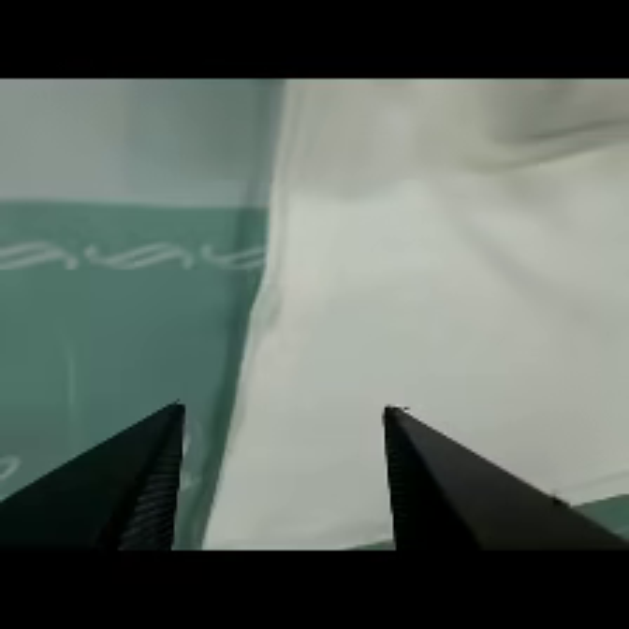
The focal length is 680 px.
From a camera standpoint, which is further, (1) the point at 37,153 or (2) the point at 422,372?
(2) the point at 422,372

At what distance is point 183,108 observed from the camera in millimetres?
182

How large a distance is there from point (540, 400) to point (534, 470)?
6.5cm

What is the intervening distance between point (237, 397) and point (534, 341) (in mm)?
138

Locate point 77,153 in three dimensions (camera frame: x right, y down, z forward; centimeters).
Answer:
(-5.8, -4.6, 18.1)

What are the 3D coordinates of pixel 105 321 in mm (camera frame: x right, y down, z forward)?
(-61, -1, 220)

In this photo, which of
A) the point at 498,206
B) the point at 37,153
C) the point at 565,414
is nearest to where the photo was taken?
the point at 37,153

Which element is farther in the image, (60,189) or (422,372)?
(422,372)

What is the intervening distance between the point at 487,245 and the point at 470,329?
43 mm

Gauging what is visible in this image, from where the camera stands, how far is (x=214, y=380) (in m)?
0.254

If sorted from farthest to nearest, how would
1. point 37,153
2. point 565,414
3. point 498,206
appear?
point 565,414
point 498,206
point 37,153

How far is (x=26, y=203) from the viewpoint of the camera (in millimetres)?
186

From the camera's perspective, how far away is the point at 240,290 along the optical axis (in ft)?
0.755

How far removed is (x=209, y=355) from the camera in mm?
244

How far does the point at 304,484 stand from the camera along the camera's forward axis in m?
0.316

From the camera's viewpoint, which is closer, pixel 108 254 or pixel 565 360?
pixel 108 254

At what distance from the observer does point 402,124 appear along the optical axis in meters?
0.208

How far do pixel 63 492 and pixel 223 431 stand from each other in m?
0.196

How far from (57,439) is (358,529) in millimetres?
177

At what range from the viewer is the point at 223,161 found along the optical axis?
0.645 ft

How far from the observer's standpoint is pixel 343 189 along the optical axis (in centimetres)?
21.7

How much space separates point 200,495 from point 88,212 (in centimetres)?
14.9

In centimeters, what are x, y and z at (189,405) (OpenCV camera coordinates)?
(-4.0, 3.1, 25.8)
